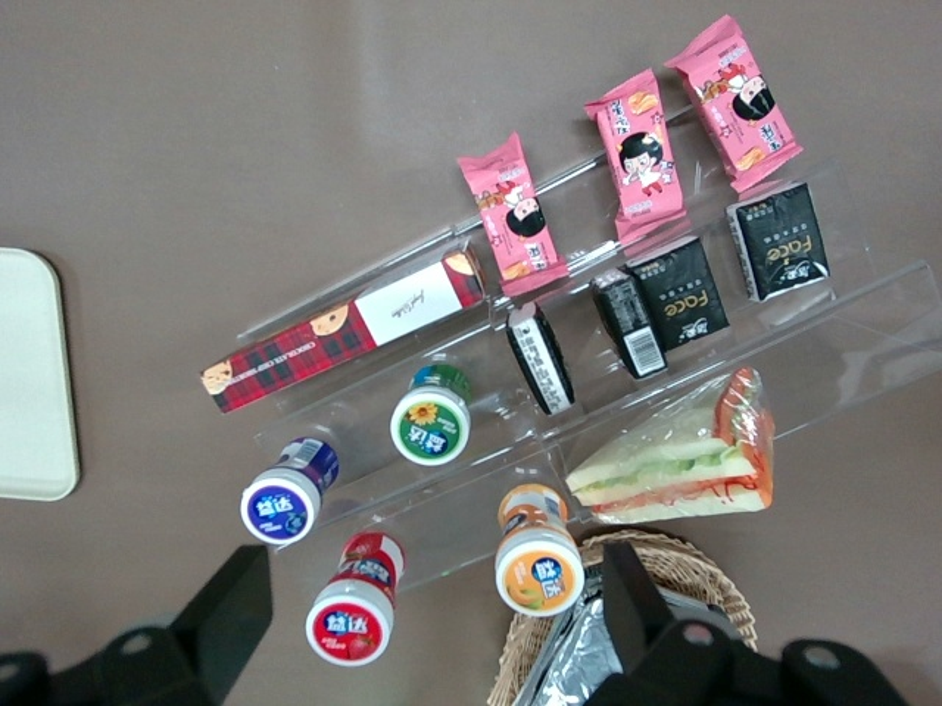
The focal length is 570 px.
Tell me if the sandwich @ x=677, y=464 is wider than 20 centimetres. Return a boolean.
=> false
Which one is more distant from the lens: the sandwich @ x=677, y=464 or the cream-beige tray @ x=30, y=375?
=> the cream-beige tray
What's your best estimate of how long the sandwich @ x=677, y=464 is?
=> about 13.9 centimetres
Please give distance of the sandwich @ x=677, y=464 from the cream-beige tray @ x=30, y=375.
=> about 63.0 centimetres
